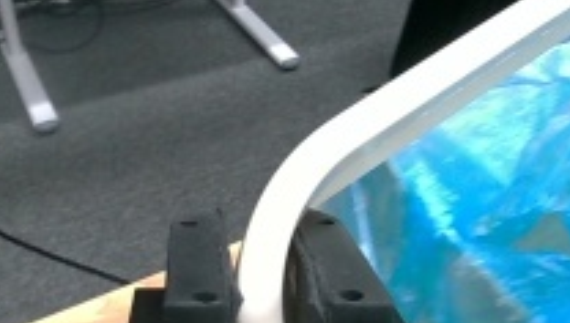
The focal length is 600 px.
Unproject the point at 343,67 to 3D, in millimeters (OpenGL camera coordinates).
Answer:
(169, 282, -1898)

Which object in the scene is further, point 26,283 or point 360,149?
point 26,283

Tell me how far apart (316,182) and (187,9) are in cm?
203.4

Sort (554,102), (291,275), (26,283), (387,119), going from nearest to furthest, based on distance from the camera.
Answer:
(291,275)
(387,119)
(554,102)
(26,283)

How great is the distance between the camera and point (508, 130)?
23.9 cm

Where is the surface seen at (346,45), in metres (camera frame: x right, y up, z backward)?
(0.185, 0.365, -1.995)

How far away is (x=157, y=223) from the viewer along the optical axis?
134.1 centimetres

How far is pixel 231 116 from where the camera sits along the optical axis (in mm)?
1656

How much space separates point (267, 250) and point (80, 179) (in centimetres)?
140.3

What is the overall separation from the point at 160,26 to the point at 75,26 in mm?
274

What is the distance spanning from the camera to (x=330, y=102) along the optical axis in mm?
1759

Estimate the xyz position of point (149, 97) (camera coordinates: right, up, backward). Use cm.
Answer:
(-38.6, 18.2, -167.2)

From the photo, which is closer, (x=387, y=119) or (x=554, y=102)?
(x=387, y=119)

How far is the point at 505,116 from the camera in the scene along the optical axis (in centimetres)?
23.8

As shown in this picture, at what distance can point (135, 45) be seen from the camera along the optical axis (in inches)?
72.87

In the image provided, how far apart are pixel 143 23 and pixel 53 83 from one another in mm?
414

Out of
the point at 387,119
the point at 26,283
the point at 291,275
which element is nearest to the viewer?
the point at 291,275

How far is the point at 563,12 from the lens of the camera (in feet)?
0.447

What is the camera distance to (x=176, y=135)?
61.83 inches

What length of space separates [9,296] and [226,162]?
0.625 meters

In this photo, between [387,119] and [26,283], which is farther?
[26,283]

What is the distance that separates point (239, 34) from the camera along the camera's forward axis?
196.9 cm

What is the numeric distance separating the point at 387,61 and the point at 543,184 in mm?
1742
